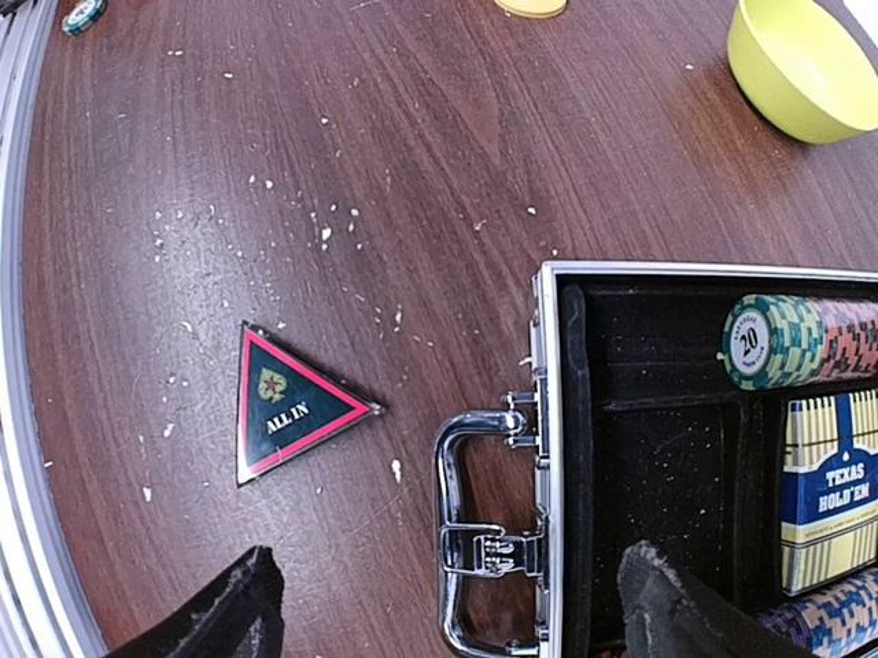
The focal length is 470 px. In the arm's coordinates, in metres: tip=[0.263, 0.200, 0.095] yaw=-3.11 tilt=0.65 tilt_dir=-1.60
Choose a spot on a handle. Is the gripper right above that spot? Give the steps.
Handle: at (473, 549)
Spot straight below the gripper: (443, 516)
Gap right in the picture: about 0.010 m
Gap up in the picture: about -0.010 m
Picture right, in the arm's axes = (cos(yaw), sin(yaw)) = (cos(-3.11), sin(-3.11)) = (-1.000, -0.032)
Picture up, in the arm's axes = (-sin(yaw), cos(yaw)) = (0.032, -1.000)
Move = gap right * picture right + gap up * picture up = 0.010 * (-1.000, -0.032) + (-0.010) * (0.032, -1.000) = (-0.010, 0.010) m
New position = tip + move = (0.263, 0.200) + (-0.010, 0.010) = (0.253, 0.210) m
Distance to move = sqrt((-0.010)^2 + 0.010^2) = 0.014 m
Lined up (within 0.02 m)? 0.014 < 0.02, so yes
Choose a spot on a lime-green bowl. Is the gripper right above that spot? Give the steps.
Lime-green bowl: at (800, 67)
Spot straight below the gripper: (443, 516)
Gap right in the picture: about 0.241 m
Gap up in the picture: about 0.246 m
Picture right, in the arm's axes = (cos(yaw), sin(yaw)) = (cos(-3.11), sin(-3.11)) = (-1.000, -0.032)
Picture up, in the arm's axes = (-sin(yaw), cos(yaw)) = (0.032, -1.000)
Move = gap right * picture right + gap up * picture up = 0.241 * (-1.000, -0.032) + 0.246 * (0.032, -1.000) = (-0.233, -0.254) m
New position = tip + move = (0.263, 0.200) + (-0.233, -0.254) = (0.030, -0.054) m
Distance to move = sqrt((-0.233)^2 + (-0.254)^2) = 0.345 m
Lined up (within 0.02 m)? 0.345 >= 0.02, so no
